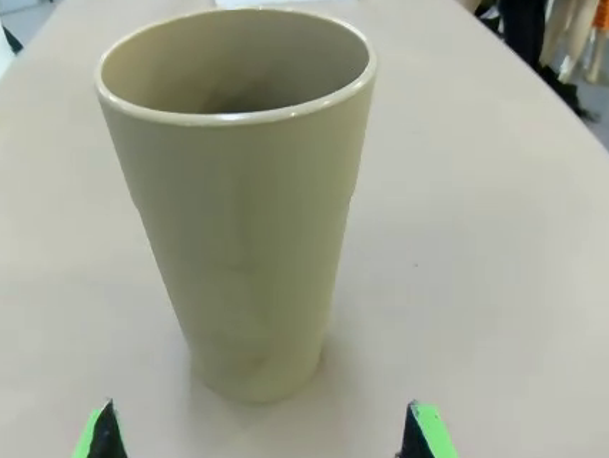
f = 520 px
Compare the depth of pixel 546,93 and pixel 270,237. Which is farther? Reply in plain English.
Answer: Given pixel 546,93 and pixel 270,237, the farther one from the lens is pixel 546,93.
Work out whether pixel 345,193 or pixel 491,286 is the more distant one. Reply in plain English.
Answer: Between pixel 345,193 and pixel 491,286, the one lying at greater depth is pixel 491,286.
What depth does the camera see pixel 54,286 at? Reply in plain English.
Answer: In camera coordinates, pixel 54,286 has a depth of 283 mm.
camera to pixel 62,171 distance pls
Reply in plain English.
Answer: Pixel 62,171 is at a depth of 367 mm.
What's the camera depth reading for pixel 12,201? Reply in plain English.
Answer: The camera depth at pixel 12,201 is 340 mm.
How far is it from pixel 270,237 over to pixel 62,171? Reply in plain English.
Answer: The distance from pixel 270,237 to pixel 62,171 is 277 mm.
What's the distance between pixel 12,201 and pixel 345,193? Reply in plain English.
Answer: Straight-line distance, pixel 12,201 to pixel 345,193: 286 mm.
